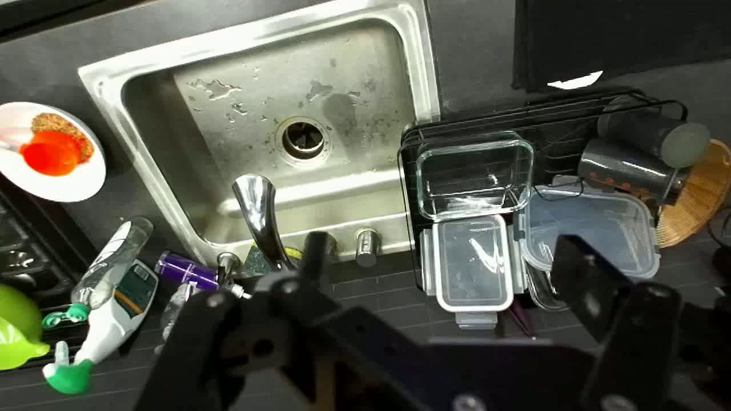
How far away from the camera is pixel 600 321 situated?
13.2 cm

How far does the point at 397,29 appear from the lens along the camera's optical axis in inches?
24.49

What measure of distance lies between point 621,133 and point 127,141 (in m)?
0.80

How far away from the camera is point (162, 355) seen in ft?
0.29

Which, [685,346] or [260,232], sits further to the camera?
[260,232]

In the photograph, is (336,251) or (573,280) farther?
(336,251)

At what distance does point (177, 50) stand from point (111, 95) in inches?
5.75

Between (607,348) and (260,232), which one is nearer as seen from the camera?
(607,348)

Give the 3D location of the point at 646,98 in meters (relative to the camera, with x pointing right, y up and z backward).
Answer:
(0.422, 0.161, -0.630)

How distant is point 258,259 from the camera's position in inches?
32.72

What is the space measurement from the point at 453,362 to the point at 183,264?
0.88 m

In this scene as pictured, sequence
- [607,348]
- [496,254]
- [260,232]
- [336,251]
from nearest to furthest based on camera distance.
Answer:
[607,348] < [260,232] < [496,254] < [336,251]

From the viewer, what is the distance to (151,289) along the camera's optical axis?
898mm

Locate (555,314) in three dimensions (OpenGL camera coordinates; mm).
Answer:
(347, -199, -766)

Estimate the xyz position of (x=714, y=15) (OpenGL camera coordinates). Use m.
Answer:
(0.498, 0.272, -0.600)

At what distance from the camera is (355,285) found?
0.89m

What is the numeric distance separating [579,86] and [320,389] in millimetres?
702

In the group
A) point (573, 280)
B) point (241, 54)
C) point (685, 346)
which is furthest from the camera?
point (241, 54)

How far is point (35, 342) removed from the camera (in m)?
0.84

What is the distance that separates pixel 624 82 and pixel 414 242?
435 mm

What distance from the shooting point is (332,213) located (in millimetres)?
867

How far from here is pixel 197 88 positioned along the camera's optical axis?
2.658ft

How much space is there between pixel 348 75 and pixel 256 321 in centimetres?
73.4
